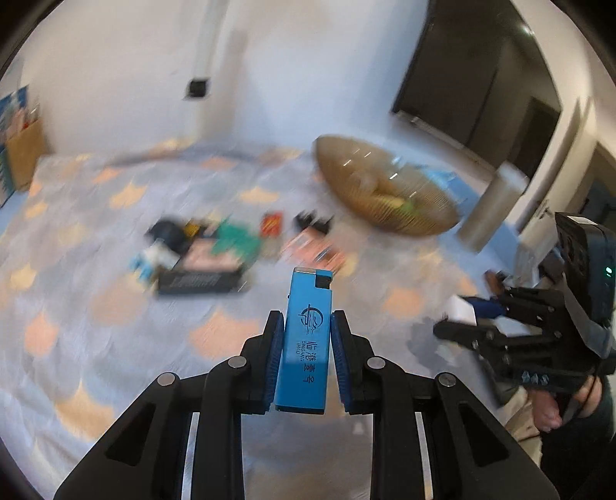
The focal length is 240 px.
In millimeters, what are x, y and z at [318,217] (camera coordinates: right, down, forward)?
(17, -54, 321)

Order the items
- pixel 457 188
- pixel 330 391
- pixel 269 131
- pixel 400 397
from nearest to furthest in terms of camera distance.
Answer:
pixel 400 397 → pixel 330 391 → pixel 269 131 → pixel 457 188

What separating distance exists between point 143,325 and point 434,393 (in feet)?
0.65

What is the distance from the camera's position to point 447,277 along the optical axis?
31.3cm

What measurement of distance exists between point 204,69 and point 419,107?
0.39m

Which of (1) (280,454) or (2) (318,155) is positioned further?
(2) (318,155)

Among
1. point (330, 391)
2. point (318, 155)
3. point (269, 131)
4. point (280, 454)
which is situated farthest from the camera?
point (269, 131)

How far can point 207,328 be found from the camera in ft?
0.57

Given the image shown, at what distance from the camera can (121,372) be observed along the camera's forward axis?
12.1 centimetres

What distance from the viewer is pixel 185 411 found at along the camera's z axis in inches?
2.37

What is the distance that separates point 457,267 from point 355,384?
36.6cm

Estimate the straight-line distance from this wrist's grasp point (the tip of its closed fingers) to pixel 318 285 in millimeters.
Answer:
20

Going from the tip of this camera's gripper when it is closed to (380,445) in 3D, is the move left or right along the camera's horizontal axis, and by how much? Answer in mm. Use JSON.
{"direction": "right", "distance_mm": 19}

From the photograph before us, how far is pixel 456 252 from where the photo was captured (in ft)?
1.25

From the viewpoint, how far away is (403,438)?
0.141 ft

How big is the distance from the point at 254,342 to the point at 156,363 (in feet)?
0.37

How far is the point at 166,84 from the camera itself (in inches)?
10.98

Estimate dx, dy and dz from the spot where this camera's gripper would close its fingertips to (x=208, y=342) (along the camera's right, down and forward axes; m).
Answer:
(-0.075, 0.032, 0.036)

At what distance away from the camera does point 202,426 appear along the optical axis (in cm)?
4.6

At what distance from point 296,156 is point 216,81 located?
0.21m

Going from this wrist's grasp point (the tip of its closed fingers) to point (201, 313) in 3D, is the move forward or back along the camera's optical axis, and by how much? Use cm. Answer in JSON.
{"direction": "forward", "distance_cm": 5.1}

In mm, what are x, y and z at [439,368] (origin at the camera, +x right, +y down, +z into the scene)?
(139, 114, 196)

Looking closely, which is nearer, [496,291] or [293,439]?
[293,439]

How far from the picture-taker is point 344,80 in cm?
37.7

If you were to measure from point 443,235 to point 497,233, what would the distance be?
0.21 m

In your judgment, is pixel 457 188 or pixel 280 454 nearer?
pixel 280 454

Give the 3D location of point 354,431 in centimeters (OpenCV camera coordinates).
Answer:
(3.7, 13.2, 14.2)
